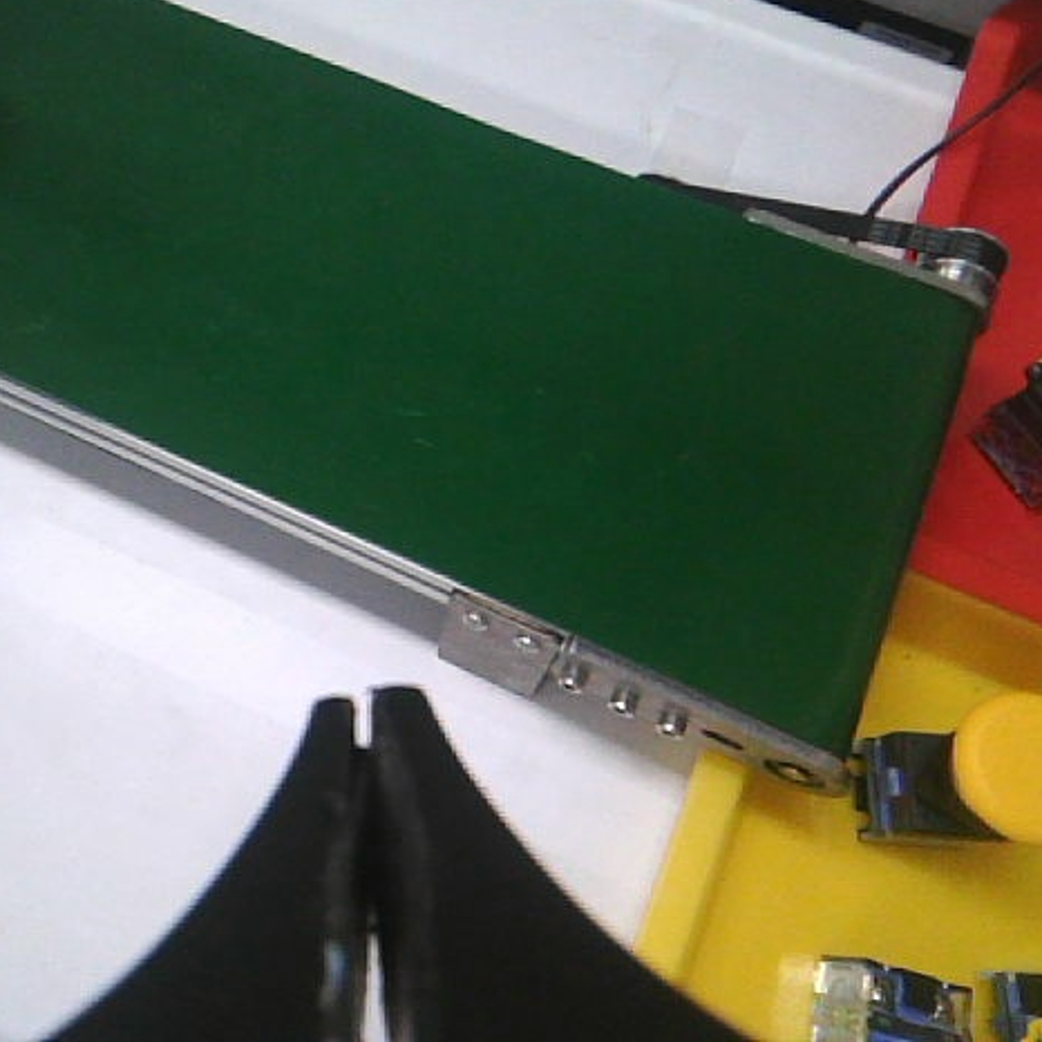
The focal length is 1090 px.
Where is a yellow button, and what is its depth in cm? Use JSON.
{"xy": [1020, 741], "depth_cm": 27.5}
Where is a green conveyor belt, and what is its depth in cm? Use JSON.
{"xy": [642, 414], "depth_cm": 32.0}
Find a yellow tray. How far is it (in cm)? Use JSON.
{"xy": [772, 886], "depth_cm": 33.4}
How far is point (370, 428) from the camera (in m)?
0.319
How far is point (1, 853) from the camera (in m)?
0.344
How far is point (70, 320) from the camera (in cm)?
33.4
